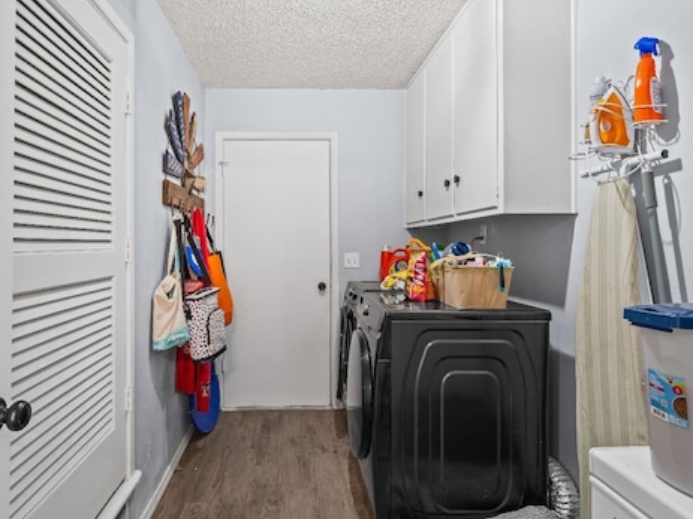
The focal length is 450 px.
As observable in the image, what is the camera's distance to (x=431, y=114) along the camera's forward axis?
2.61 metres

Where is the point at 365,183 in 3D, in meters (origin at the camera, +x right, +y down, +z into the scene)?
(0.14, -0.57, 3.35)

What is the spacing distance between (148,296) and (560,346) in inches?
70.6

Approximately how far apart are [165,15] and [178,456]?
2346 millimetres

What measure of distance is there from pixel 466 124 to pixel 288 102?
1647 mm

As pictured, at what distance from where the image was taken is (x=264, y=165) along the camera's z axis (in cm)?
327

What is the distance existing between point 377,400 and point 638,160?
46.9 inches

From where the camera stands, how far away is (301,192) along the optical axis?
10.8 ft

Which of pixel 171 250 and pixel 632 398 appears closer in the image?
pixel 632 398

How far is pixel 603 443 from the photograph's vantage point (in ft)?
4.93

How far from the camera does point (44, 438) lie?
1.10 metres

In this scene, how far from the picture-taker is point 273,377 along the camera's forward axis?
3271 mm

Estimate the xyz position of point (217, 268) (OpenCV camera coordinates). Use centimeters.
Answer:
(-80, 6, 273)

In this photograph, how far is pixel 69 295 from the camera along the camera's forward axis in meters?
1.24

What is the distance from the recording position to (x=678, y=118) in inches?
53.0

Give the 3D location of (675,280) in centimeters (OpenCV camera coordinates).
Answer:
(97, 6, 138)

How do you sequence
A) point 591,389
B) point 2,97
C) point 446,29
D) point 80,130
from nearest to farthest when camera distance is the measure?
point 2,97 → point 80,130 → point 591,389 → point 446,29

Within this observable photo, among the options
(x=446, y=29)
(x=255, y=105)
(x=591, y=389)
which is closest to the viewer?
(x=591, y=389)

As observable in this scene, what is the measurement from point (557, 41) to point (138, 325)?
6.64 ft

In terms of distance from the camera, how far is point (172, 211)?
2301 mm

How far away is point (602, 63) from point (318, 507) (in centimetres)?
216

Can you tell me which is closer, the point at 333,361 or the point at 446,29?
the point at 446,29

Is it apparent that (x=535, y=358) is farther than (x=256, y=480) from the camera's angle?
No
